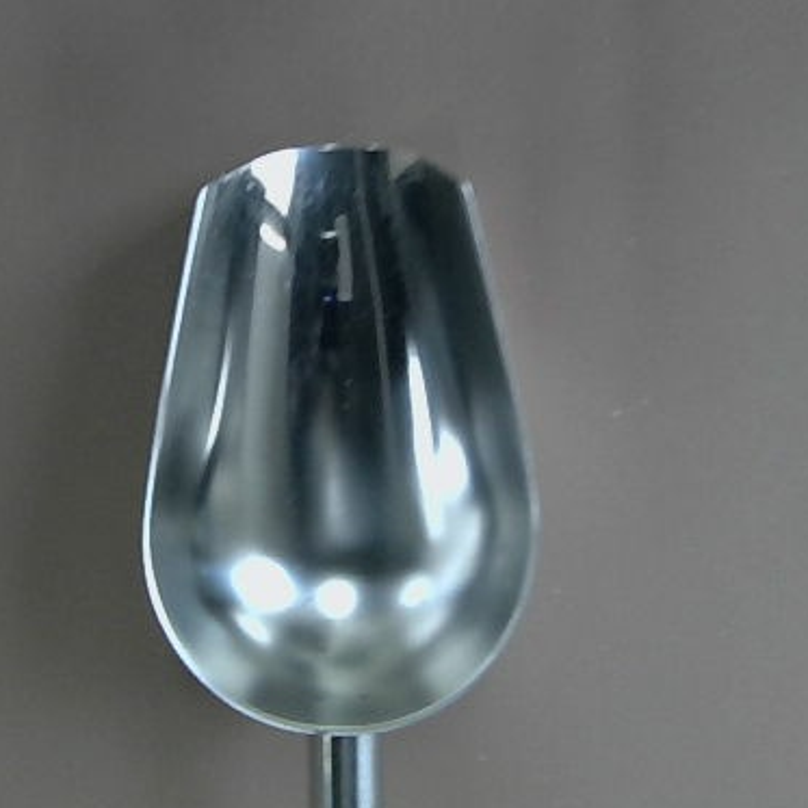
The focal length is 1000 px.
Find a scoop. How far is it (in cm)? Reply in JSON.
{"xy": [332, 620], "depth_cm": 27.6}
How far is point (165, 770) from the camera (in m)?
0.326
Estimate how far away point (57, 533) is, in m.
0.323
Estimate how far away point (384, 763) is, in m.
0.321
